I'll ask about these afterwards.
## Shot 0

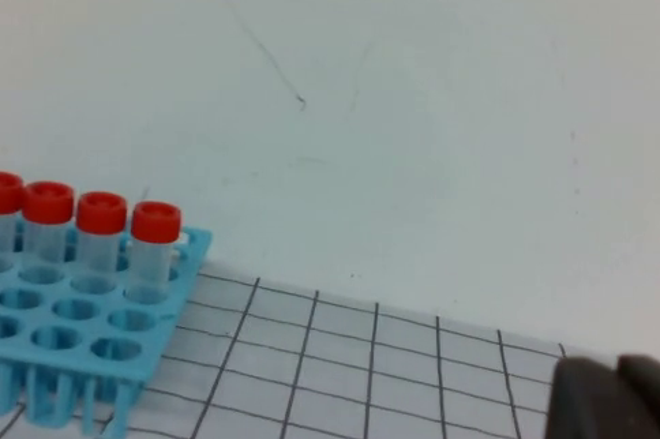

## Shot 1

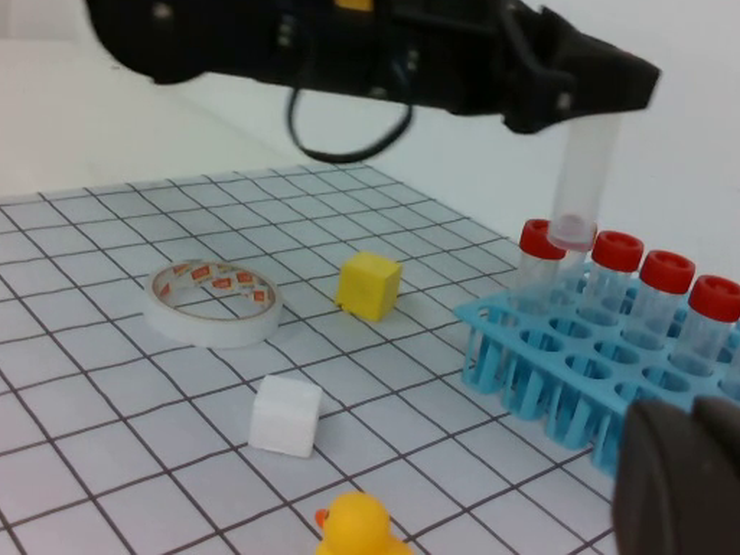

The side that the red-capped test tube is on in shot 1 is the right.
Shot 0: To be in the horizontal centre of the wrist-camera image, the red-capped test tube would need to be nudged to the right.
